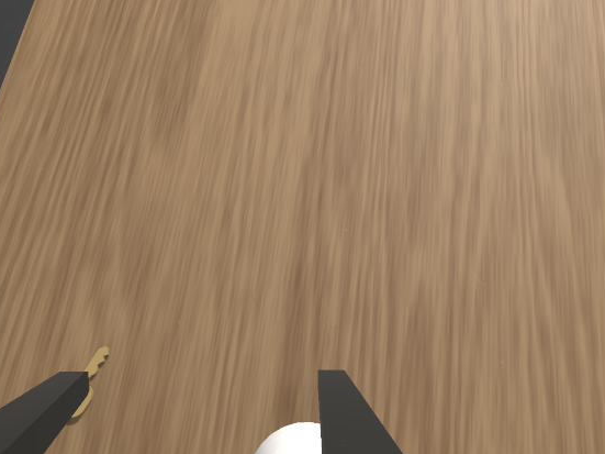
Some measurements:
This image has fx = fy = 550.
1. What's the depth to the spot at pixel (455, 20)?
The depth is 38.4 cm.
2. Say the depth of the spot at pixel (540, 46).
Close to 37.2 cm.
3. Compute the depth of the spot at pixel (567, 166) in camera coordinates.
Close to 33.8 cm.
